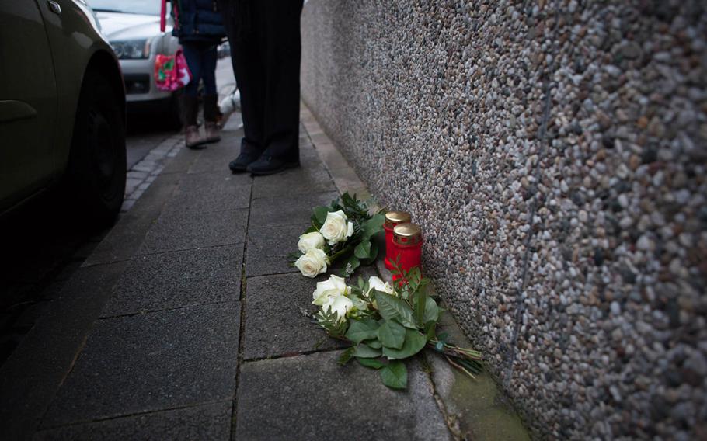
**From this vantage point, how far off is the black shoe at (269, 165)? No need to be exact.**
233 cm

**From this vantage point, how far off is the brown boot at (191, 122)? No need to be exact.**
307 cm

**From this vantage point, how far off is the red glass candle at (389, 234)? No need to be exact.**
143 cm

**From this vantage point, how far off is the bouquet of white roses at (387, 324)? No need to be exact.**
121 cm

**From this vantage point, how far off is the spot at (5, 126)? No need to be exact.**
132 cm

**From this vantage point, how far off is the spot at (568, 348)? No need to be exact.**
95 cm

